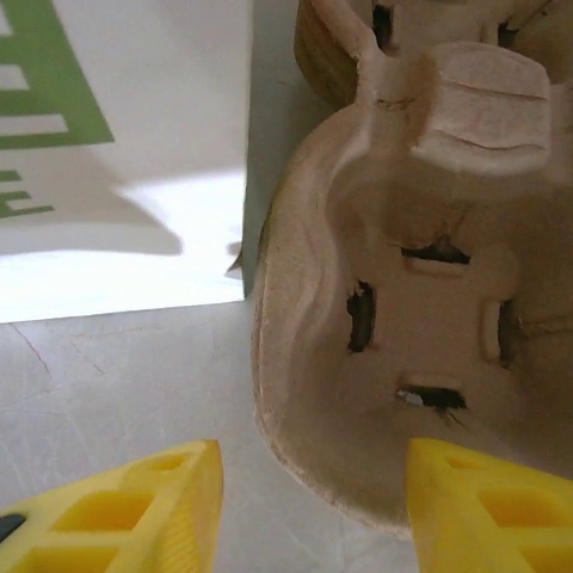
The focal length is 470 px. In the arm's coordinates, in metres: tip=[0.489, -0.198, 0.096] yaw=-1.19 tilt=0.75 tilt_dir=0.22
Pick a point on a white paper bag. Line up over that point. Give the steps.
White paper bag: at (92, 118)
Spot straight below the gripper: (306, 462)
Offset right in the picture: about -0.035 m
Offset up in the picture: about 0.043 m
Picture right, in the arm's axes = (cos(yaw), sin(yaw)) = (cos(-1.19), sin(-1.19)) = (0.372, -0.928)
Picture up, in the arm's axes = (-sin(yaw), cos(yaw)) = (0.928, 0.372)
Move = offset right * picture right + offset up * picture up = -0.035 * (0.372, -0.928) + 0.043 * (0.928, 0.372) = (0.027, 0.048) m
Goal = tip + move = (0.489, -0.198) + (0.027, 0.048) = (0.516, -0.150) m
Distance to move = sqrt(0.027^2 + 0.048^2) = 0.055 m
Lined up already (within 0.02 m)? 0.055 >= 0.02, so no
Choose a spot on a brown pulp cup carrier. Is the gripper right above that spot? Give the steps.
Brown pulp cup carrier: at (476, 283)
Spot straight below the gripper: (306, 462)
Offset right in the picture: about 0.058 m
Offset up in the picture: about 0.050 m
Picture right, in the arm's axes = (cos(yaw), sin(yaw)) = (cos(-1.19), sin(-1.19)) = (0.372, -0.928)
Picture up, in the arm's axes = (-sin(yaw), cos(yaw)) = (0.928, 0.372)
Move = offset right * picture right + offset up * picture up = 0.058 * (0.372, -0.928) + 0.050 * (0.928, 0.372) = (0.068, -0.035) m
Goal = tip + move = (0.489, -0.198) + (0.068, -0.035) = (0.557, -0.233) m
Distance to move = sqrt(0.068^2 + (-0.035)^2) = 0.076 m
Lined up (within 0.02 m)? 0.076 >= 0.02, so no
